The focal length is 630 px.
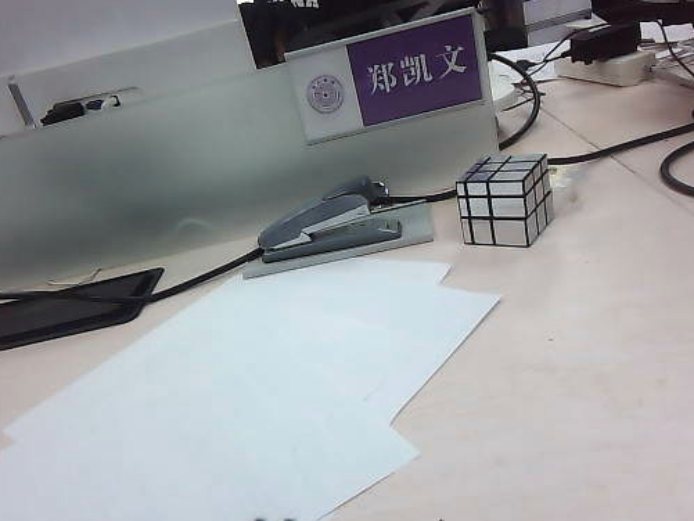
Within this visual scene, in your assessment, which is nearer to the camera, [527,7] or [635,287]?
[635,287]

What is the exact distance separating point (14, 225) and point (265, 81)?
0.326 meters

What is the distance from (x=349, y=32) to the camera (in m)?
0.767

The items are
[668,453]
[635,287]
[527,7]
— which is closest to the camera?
[668,453]

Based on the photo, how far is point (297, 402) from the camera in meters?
0.397

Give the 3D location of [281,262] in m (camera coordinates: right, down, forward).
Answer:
(-0.062, 0.002, 0.600)

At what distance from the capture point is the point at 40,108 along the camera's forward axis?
0.806 meters

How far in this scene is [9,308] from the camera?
0.658 metres

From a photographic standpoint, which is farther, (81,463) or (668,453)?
(81,463)

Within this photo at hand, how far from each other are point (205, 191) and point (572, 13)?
345.0 centimetres

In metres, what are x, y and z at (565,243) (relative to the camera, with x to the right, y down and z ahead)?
(0.173, -0.013, 0.506)

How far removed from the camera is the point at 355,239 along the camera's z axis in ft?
1.921

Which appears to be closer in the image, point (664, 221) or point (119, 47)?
point (664, 221)

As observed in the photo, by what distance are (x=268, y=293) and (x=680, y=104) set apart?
524mm

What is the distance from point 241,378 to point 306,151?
295 mm

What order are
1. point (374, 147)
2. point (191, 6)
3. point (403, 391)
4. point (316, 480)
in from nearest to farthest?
point (316, 480)
point (403, 391)
point (374, 147)
point (191, 6)

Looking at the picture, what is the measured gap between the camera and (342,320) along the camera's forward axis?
47.7cm

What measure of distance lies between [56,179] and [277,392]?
1.347 ft

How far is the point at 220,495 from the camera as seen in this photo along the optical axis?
339 mm

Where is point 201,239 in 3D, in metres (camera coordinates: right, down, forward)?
(-0.163, -0.024, 0.705)

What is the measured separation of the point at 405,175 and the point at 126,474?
0.416m

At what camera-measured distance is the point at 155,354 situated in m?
0.502

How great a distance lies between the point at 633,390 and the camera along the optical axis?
0.339 meters
